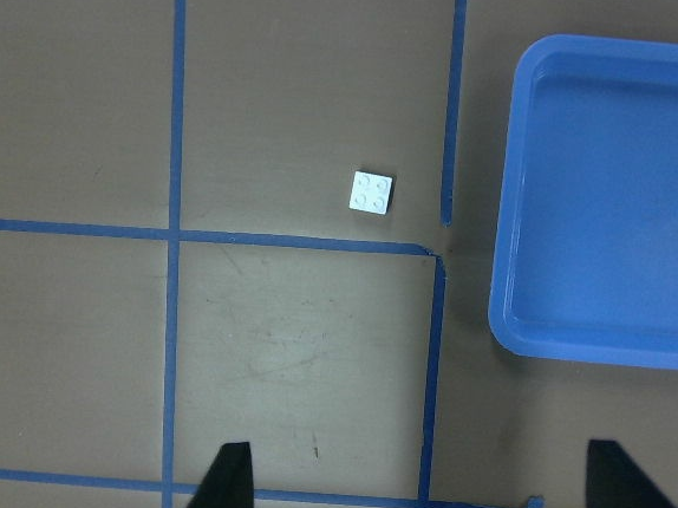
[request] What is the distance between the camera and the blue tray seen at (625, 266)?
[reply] 19.2 inches
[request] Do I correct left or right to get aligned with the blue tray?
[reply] Right
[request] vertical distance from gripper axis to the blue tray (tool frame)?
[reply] 0.3 inches up
